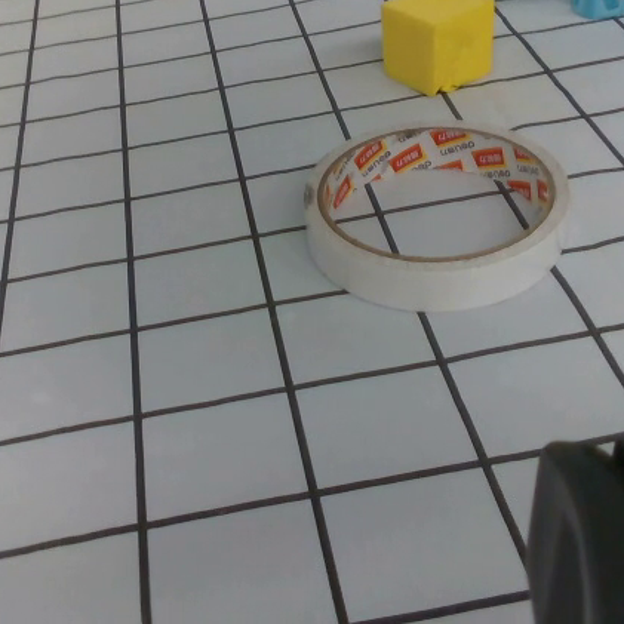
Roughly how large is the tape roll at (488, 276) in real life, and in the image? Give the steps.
Physical size ~ 9.2 cm
Edge pixels: (308, 227), (568, 205)
Size in pixels = sqrt((568 - 308)**2 + (227 - 205)**2) = 261 px
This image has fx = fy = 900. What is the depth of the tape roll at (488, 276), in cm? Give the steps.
Depth = focal length * physical size / size in pixels = 900 * 9.2 / 261 = 31.7 cm
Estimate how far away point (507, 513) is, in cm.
24.9
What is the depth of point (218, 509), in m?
0.262
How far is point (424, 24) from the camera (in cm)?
40.4
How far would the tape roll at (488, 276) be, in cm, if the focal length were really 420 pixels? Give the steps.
Depth = focal length * physical size / size in pixels = 420 * 9.2 / 261 = 14.8 cm
